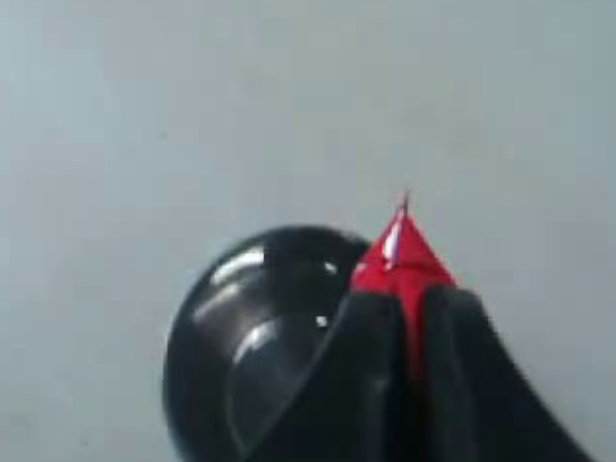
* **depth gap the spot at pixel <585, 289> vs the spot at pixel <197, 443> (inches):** 3.4
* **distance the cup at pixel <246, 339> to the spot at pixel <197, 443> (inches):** 1.0
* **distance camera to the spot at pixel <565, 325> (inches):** 12.5
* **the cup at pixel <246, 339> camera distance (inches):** 9.4
